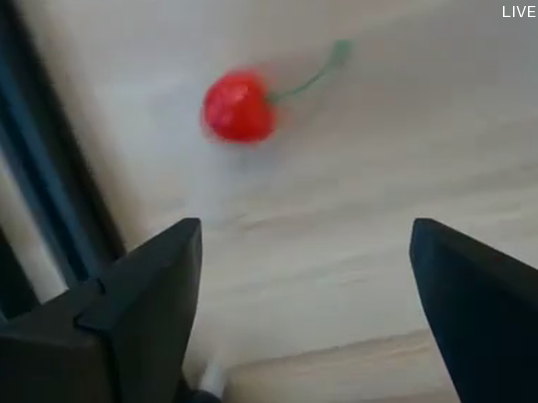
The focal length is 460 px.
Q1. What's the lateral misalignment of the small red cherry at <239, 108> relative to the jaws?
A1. 23 millimetres to the left.

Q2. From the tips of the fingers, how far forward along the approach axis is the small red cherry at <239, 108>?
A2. 64 millimetres.

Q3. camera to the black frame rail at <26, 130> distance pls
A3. 178 millimetres.

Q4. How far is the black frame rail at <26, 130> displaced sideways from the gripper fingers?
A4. 107 millimetres to the left.

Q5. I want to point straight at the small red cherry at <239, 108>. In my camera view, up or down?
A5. Up.

